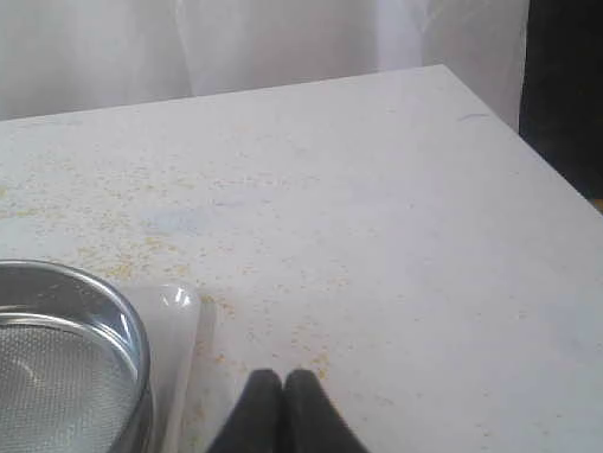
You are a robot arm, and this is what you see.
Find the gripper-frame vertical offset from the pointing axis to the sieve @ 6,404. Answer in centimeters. The up/down offset of the sieve @ 6,404 from the tool axis, in the gripper's frame, is 11.2 centimetres down.
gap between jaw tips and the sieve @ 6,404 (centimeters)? The distance separating the sieve @ 6,404 from the fingertips is 25.2 centimetres.
